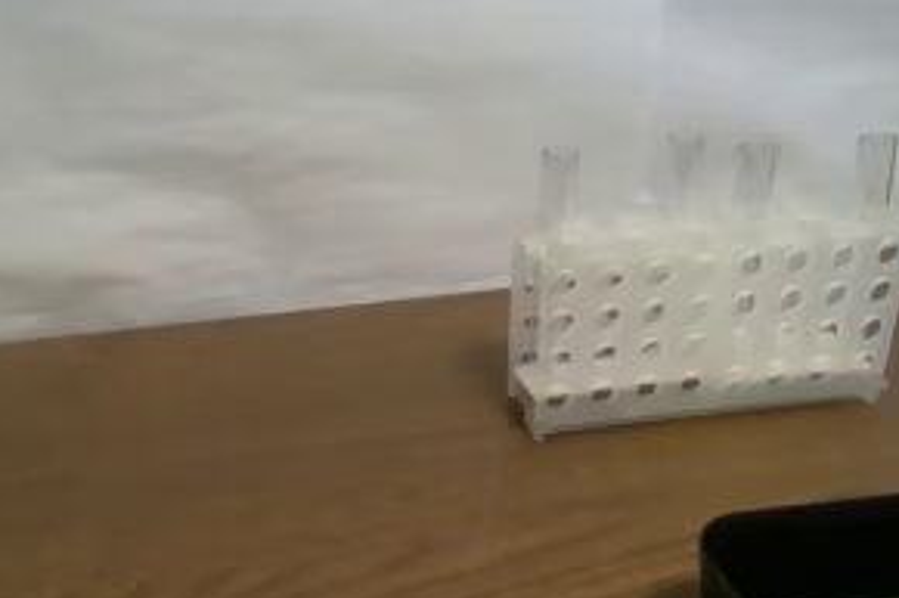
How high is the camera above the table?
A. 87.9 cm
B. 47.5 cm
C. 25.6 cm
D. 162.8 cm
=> C
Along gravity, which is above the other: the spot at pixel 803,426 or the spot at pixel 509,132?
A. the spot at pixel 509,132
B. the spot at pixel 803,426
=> A
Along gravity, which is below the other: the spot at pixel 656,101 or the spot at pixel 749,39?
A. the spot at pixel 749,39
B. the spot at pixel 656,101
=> B
